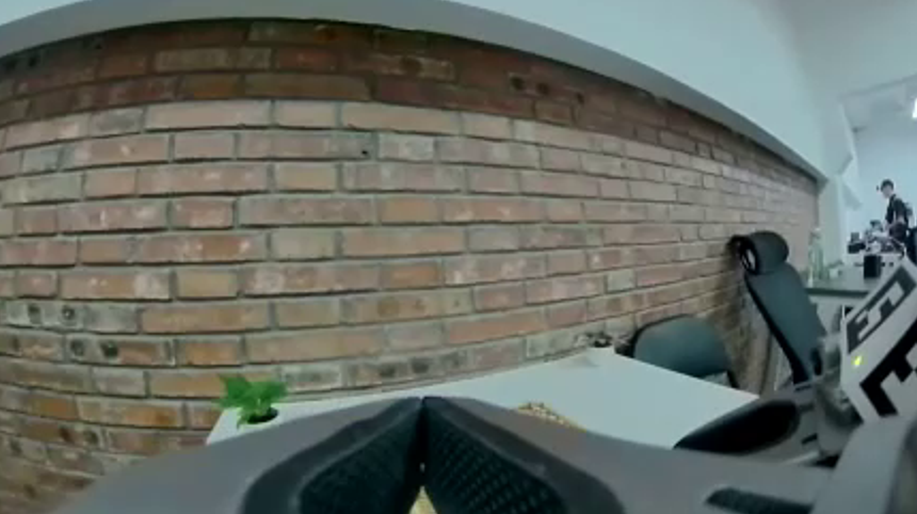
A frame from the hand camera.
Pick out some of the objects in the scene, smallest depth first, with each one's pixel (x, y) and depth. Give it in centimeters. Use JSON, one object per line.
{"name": "green potted plant", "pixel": [254, 402], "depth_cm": 35.1}
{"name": "dark green chair", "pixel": [692, 346], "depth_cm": 68.6}

